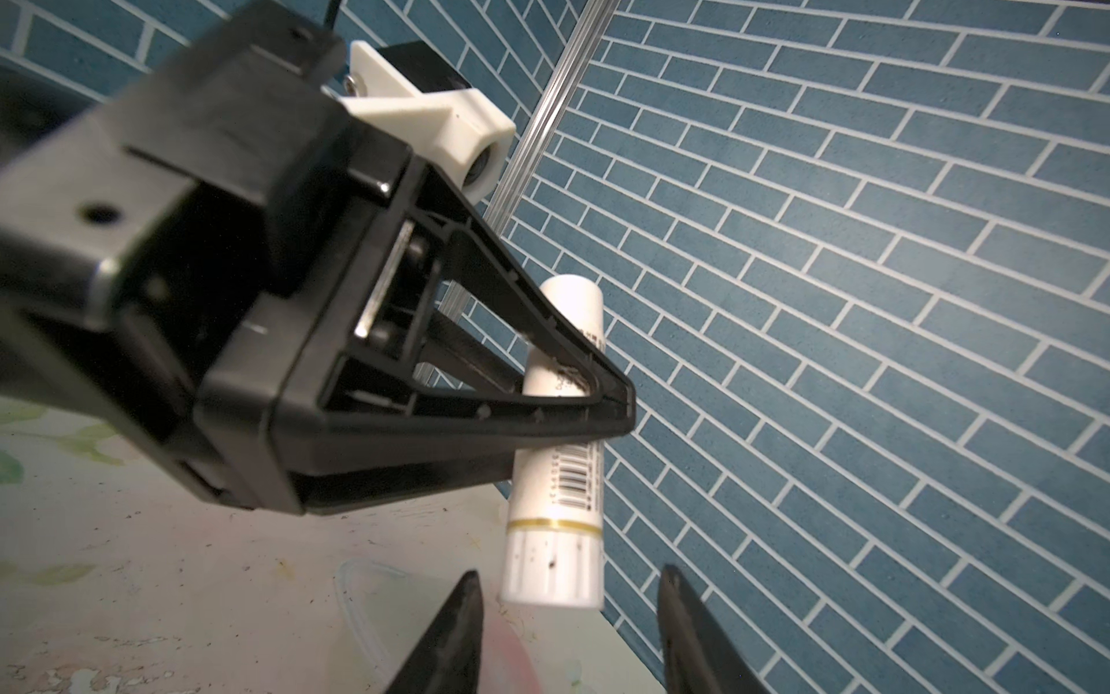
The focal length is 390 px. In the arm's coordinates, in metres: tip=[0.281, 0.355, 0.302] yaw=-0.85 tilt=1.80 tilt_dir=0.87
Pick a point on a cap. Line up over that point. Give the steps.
Cap: pixel (541, 553)
Going straight down, the gripper lands at: (560, 587)
Gap right in the image ≈ -0.009 m
Gap up in the image ≈ -0.003 m
Image right, in the arm's axes = (cos(yaw), sin(yaw)) = (cos(-0.85), sin(-0.85)) = (0.660, -0.751)
Image up, in the arm's axes = (-sin(yaw), cos(yaw)) = (0.751, 0.660)
Move = gap right · image right + gap up · image up = -0.009 · (0.660, -0.751) + (-0.003) · (0.751, 0.660) = (-0.008, 0.005) m
New position = tip + move = (0.281, 0.355) + (-0.008, 0.005) = (0.273, 0.360) m
Distance to move = √((-0.008)² + 0.005²) = 0.009 m
Lined up before the move (within 0.02 m)? 0.009 < 0.02, so yes
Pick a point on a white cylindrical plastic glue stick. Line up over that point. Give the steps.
White cylindrical plastic glue stick: pixel (557, 488)
Going straight down, the gripper lands at: (560, 587)
Gap right in the image ≈ -0.012 m
Gap up in the image ≈ 0.005 m
Image right, in the arm's axes = (cos(yaw), sin(yaw)) = (cos(-0.85), sin(-0.85)) = (0.660, -0.751)
Image up, in the arm's axes = (-sin(yaw), cos(yaw)) = (0.751, 0.660)
Move = gap right · image right + gap up · image up = -0.012 · (0.660, -0.751) + 0.005 · (0.751, 0.660) = (-0.004, 0.012) m
New position = tip + move = (0.281, 0.355) + (-0.004, 0.012) = (0.277, 0.367) m
Distance to move = √((-0.004)² + 0.012²) = 0.013 m
Lined up before the move (within 0.02 m)? 0.013 < 0.02, so yes
